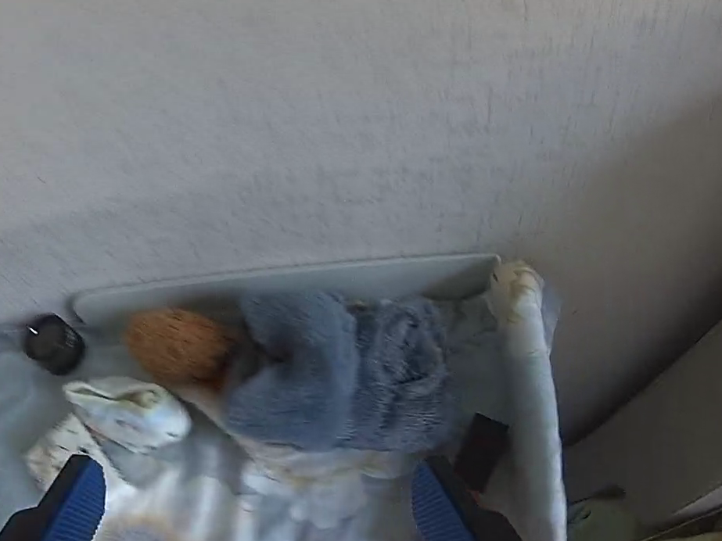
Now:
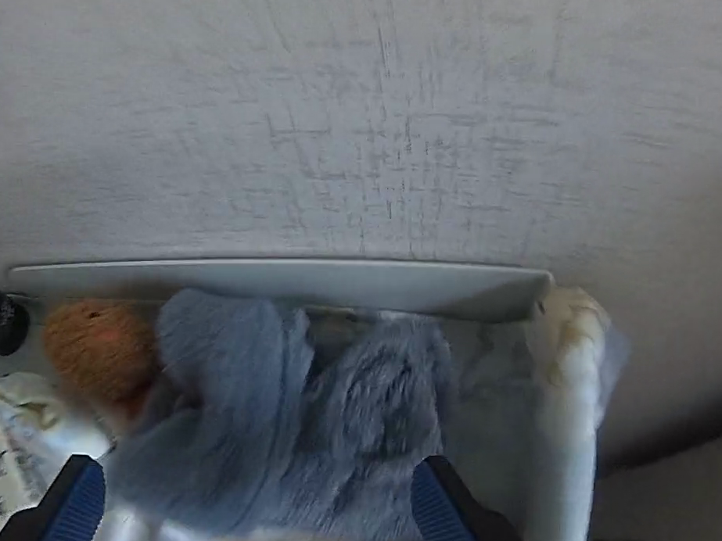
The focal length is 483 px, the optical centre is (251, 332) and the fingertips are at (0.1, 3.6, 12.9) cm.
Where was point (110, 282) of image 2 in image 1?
[171, 298]
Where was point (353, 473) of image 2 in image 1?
[394, 395]
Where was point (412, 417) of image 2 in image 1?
[425, 353]
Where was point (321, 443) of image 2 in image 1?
[370, 376]
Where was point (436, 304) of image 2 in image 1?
[421, 288]
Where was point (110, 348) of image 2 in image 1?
[198, 337]
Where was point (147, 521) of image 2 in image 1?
[226, 479]
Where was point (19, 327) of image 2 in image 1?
[78, 351]
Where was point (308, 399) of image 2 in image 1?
[359, 346]
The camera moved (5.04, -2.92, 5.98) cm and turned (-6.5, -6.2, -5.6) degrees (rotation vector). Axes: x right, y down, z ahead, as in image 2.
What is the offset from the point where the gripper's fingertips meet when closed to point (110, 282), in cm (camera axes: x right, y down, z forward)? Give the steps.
Same point in image 1: (171, 298)
Lens distortion: small
With the camera's turn undone = (171, 298) rotated by (6.5, 6.2, 5.6) degrees = (230, 238)
Shift in x = 230 - 110 = 120 px
Pixels from centre = 230 - 251 = -21 px
Depth = (focal length · move right - pixels from centre · move ahead) / shift = (483 · 5.04 - (-21) · 5.98) / 120 = (2434.32 - (-125.58)) / 120 = 2559.9 / 120 = 21.3 cm
Right of the camera ≈ -6.4 cm
Down from the camera ≈ -2.3 cm
From the fingertips = (right, down, depth) - fingertips = (-6.4, -2.3, 21.3) - (0.1, 3.6, 12.9) = (-6.5, -5.9, 8.4) cm
Would closing now pinch that exact spot? no
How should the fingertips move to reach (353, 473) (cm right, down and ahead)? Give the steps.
Same point in image 1: (394, 395)
Lens distortion: small
With the camera's turn undone = (394, 395) rotated by (6.5, 6.2, 5.6) degrees = (447, 358)
Shift in y = 358 - 473 = -115 px
Pixels from centre = 358 - 332 = 26 px
Depth = (focal length · move down - pixels from centre · move ahead) / shift = (483 · (-2.92) - 26 · 5.98) / (-115) = (-1410.36 - 155.48) / (-115) = -1565.84 / (-115) = 13.6 cm
Right of the camera ≈ 3.0 cm
Down from the camera ≈ 4.2 cm
From the fingertips = (right, down, depth) - fingertips = (3.0, 4.2, 13.6) - (0.1, 3.6, 12.9) = (2.9, 0.6, 0.7) cm
Would closing now pinch that exact spot? maybe
